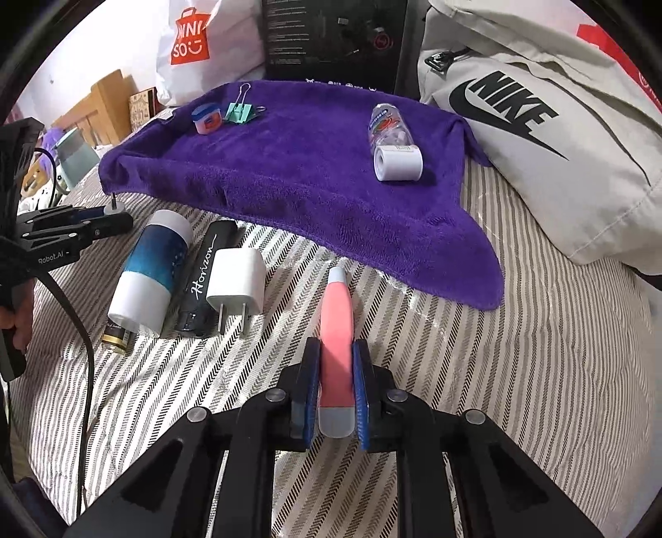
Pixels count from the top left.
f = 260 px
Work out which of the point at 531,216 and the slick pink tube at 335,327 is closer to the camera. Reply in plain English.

The nearer to the camera, of the point at 531,216 and the slick pink tube at 335,327, is the slick pink tube at 335,327.

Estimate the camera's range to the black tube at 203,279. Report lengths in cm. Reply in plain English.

From the lens, the black tube at 203,279 is about 13.3 cm away.

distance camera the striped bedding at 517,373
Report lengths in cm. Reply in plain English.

In camera coordinates, the striped bedding at 517,373 has a depth of 11.8 cm.

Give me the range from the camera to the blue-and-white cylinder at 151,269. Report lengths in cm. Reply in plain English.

From the lens, the blue-and-white cylinder at 151,269 is about 11.4 cm away.

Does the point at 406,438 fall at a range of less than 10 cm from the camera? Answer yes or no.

yes

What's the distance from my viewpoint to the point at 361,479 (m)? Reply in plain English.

The point at 361,479 lies at roughly 0.093 m from the camera.

